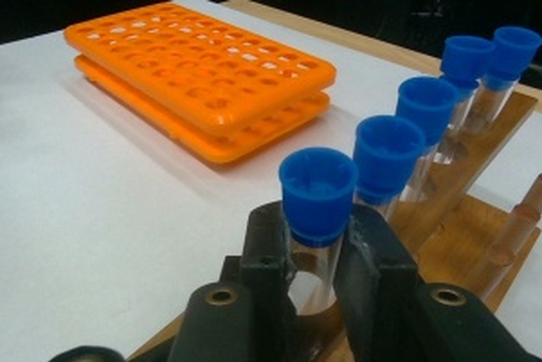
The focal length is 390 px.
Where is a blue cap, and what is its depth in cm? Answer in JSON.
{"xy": [317, 170], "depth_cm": 7.6}
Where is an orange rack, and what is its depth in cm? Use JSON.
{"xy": [222, 85], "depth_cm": 28.7}
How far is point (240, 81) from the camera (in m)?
0.29
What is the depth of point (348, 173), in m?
0.07
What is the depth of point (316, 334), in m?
0.09
